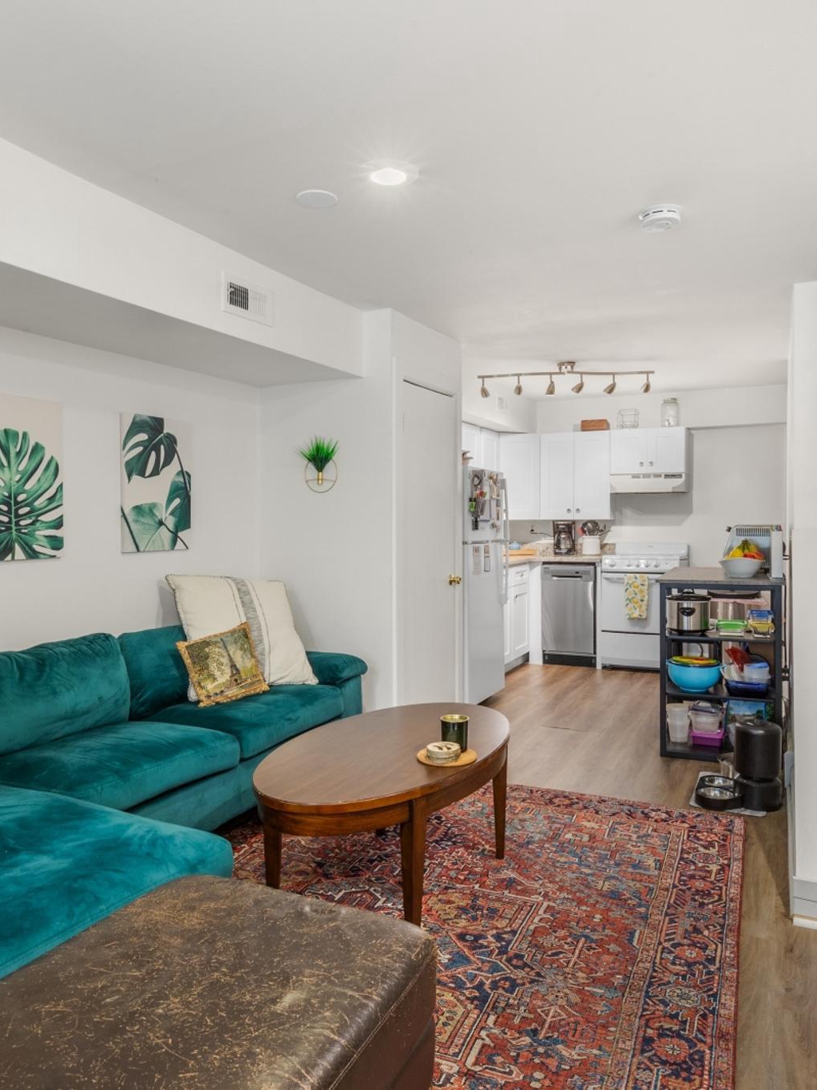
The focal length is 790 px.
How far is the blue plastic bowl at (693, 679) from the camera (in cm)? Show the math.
Opposite edges: (667, 672), (720, 675)
Real size ≈ 27.9 cm
Size in the image = √((720 − 667)² + (675 − 672)²) = 53 px
Depth = focal length × real size / size in the image = 790 × 27.9 / 53 = 415.9 cm
